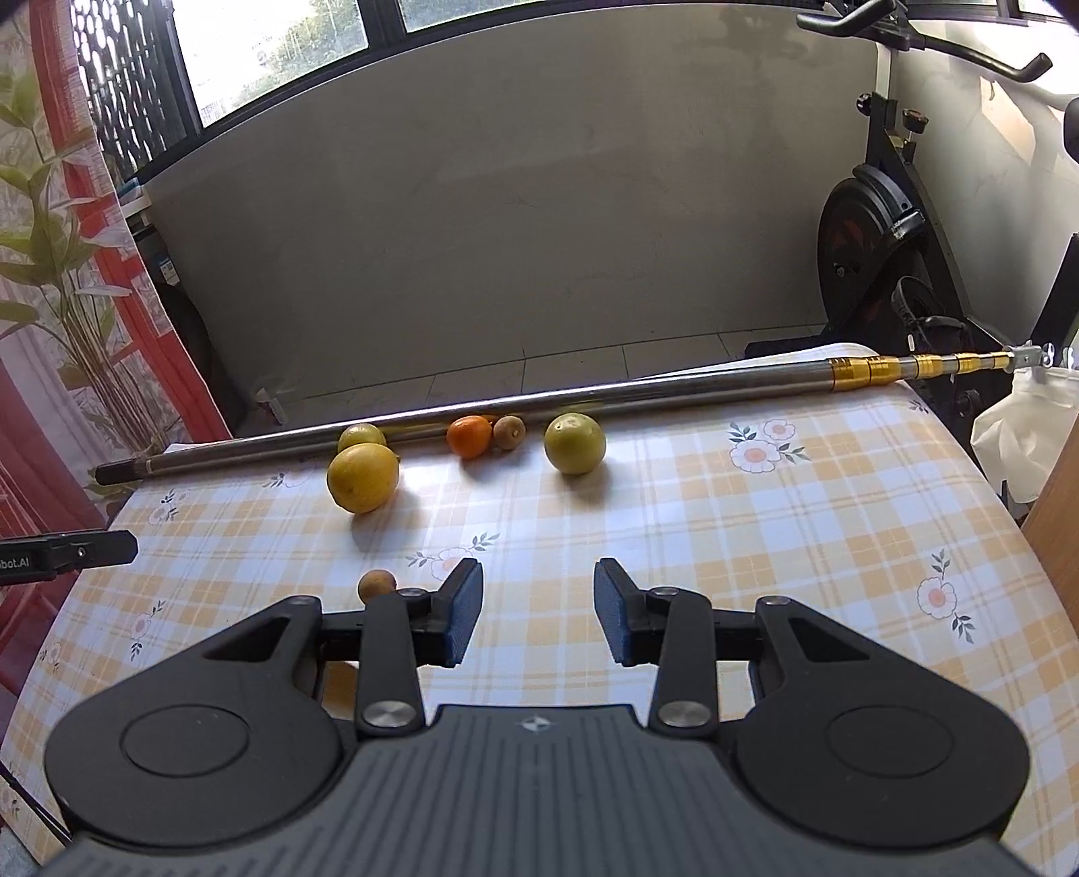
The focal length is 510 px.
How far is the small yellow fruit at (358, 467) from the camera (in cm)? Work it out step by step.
Physical span: about 5.3 cm
Opposite edges: (345, 448), (382, 503)
Span in pixels = sqrt((382 - 345)^2 + (503 - 448)^2) = 66 px
Distance from the camera = focal length * physical span / span in pixels = 510 * 5.3 / 66 = 41.0 cm
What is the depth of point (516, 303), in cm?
143.3
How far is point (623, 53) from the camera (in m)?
0.955
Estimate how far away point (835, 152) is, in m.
1.031
